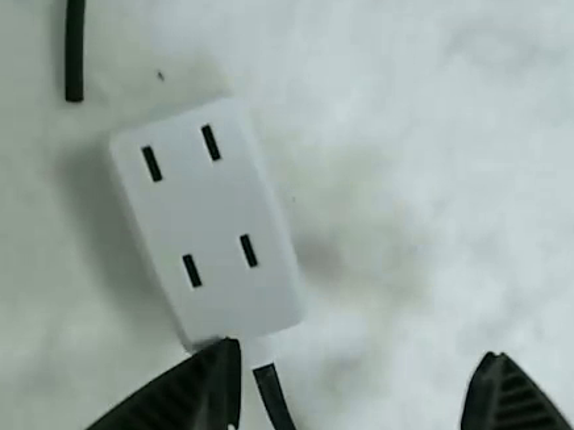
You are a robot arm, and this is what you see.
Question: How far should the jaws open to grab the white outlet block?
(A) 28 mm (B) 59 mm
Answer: A

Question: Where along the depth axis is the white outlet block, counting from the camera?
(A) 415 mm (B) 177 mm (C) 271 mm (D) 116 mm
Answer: D

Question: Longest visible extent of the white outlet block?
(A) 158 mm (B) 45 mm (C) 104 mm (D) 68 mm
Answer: B

